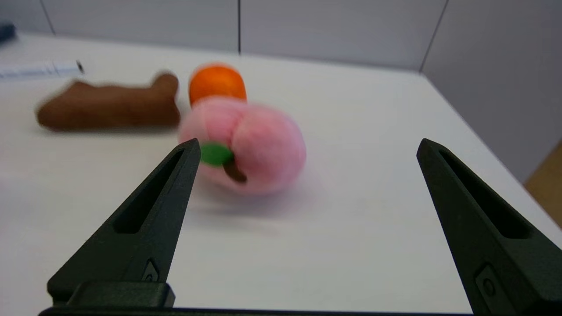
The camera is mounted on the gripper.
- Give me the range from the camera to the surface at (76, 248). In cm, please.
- 21.6 cm.
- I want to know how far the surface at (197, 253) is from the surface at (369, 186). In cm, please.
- Straight line: 18.3 cm.
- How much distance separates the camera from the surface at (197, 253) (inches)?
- Roughly 8.8 in from the viewpoint.
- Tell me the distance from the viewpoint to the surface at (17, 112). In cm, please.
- The surface at (17, 112) sits about 36.2 cm away.
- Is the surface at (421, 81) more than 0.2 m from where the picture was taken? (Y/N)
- Y
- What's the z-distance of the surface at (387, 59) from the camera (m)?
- Looks like 0.600 m.
